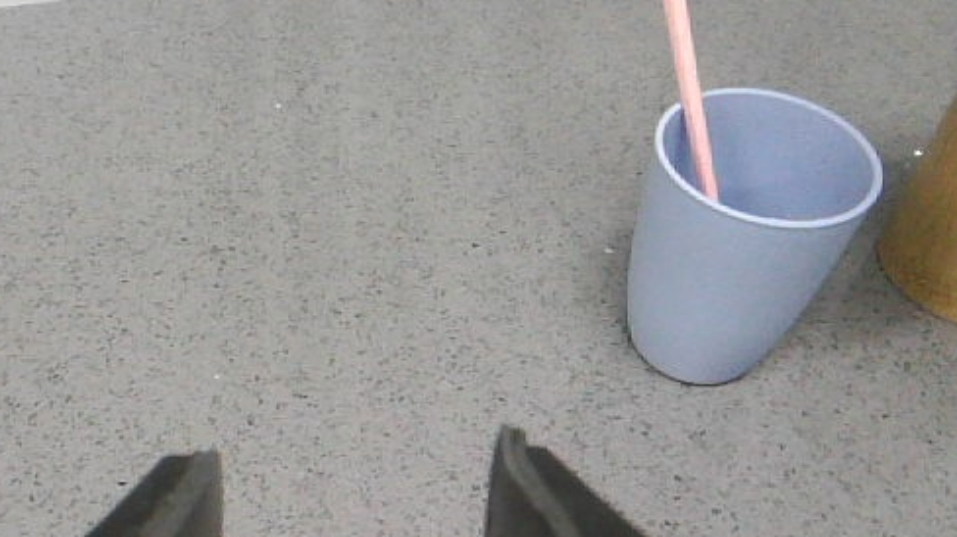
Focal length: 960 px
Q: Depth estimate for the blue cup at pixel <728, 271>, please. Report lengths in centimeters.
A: 34.1 centimeters
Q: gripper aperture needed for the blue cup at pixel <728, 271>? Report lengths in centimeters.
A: 7.2 centimeters
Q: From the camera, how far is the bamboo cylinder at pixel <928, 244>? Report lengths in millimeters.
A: 422 millimeters
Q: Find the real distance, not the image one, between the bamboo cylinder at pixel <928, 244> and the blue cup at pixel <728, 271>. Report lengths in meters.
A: 0.144 meters
